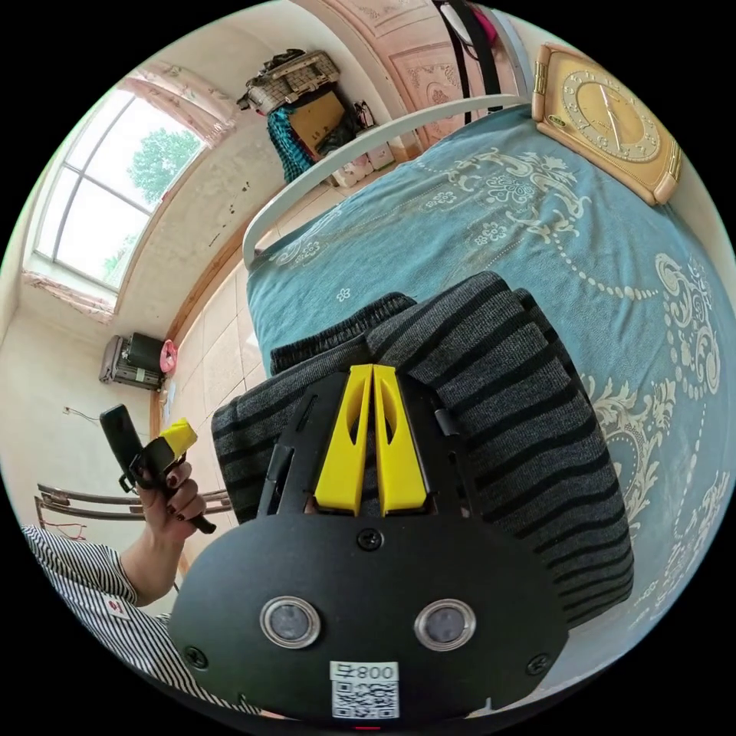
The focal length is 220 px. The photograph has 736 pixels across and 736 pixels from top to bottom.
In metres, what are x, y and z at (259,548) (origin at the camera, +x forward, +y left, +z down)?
(0.040, 0.027, 0.043)

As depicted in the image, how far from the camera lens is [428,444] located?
0.076 meters

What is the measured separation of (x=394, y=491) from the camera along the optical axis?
6.3 centimetres

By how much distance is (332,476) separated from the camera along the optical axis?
0.066m

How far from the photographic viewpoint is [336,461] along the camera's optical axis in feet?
0.233

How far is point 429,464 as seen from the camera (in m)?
0.069

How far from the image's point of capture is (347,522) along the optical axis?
0.159 ft

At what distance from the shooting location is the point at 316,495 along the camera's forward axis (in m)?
0.061

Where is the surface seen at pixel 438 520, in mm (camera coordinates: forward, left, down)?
(48, -19, 38)

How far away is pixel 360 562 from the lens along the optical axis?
0.040 meters

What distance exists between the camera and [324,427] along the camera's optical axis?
8.2cm

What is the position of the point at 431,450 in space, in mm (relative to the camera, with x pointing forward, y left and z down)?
(74, -24, 27)

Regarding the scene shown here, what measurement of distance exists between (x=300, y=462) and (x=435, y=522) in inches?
1.86
